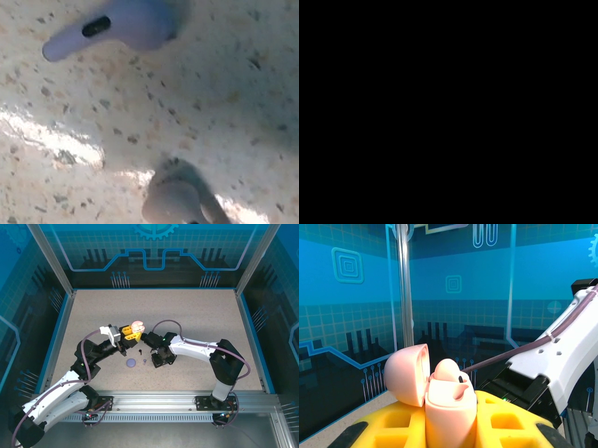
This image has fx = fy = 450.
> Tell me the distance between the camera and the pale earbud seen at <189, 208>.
12.3 centimetres
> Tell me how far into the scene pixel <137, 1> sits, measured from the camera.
10.4 centimetres
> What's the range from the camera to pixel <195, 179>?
12.7 centimetres
